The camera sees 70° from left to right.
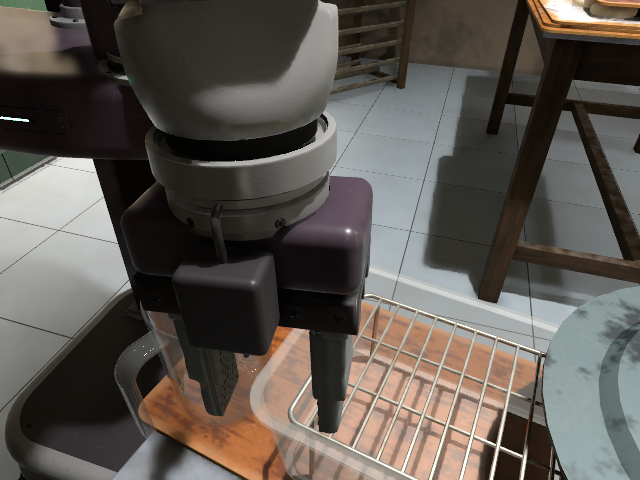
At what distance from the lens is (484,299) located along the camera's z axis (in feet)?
4.544

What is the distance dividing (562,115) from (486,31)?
0.940 metres

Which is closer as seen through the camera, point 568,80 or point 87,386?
point 87,386

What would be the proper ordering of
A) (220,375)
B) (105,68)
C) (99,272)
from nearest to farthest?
(220,375) < (105,68) < (99,272)

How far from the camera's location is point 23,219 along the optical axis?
5.577ft

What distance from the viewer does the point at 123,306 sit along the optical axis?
1.002 m

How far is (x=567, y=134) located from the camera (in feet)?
7.921

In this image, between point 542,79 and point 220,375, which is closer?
point 220,375

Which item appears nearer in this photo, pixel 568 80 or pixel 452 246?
pixel 568 80

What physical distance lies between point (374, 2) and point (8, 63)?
3314 millimetres

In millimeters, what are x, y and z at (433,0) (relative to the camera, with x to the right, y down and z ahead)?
(780, -1647, 3170)

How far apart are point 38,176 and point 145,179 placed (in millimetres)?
1527

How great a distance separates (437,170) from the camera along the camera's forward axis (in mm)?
2065

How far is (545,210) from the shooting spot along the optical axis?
1809mm

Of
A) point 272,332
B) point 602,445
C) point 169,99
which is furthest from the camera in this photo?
point 602,445

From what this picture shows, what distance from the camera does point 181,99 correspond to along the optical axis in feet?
0.439

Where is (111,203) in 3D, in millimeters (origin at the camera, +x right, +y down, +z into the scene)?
(-365, -64, 807)

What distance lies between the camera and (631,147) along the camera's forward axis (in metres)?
2.297

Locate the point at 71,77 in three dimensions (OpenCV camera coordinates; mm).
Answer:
(-216, -141, 401)

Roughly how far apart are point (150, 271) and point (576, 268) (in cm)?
131.2

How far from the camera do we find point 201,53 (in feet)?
0.435

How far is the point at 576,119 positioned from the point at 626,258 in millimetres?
1062

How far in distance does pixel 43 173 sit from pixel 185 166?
7.161ft
